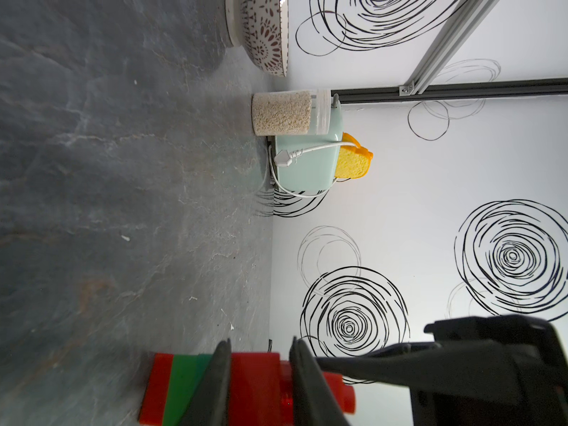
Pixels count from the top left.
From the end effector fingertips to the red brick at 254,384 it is 0.4 inches.
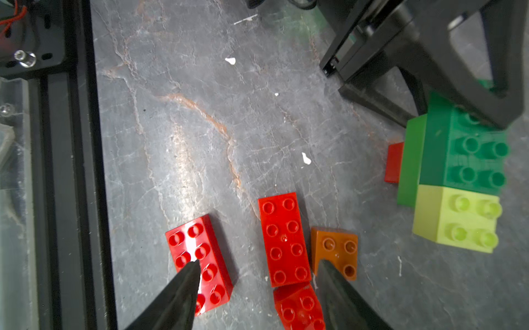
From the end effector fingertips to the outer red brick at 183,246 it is 3.2 inches.
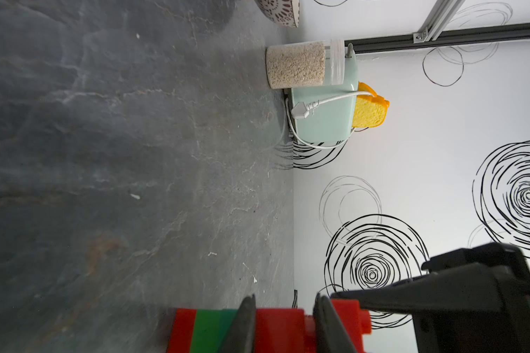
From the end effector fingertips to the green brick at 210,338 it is 2.0 inches.
